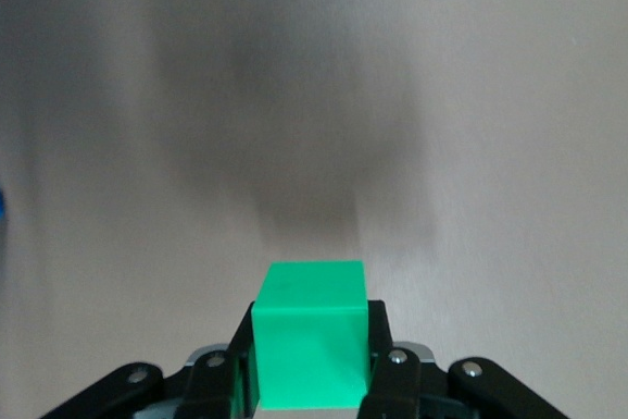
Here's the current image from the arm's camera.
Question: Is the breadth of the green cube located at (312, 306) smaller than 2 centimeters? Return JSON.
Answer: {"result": false}

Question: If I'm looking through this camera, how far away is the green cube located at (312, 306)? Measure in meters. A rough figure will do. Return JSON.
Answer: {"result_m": 0.12}

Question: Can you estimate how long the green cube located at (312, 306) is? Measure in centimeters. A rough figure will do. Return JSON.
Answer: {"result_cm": 5}

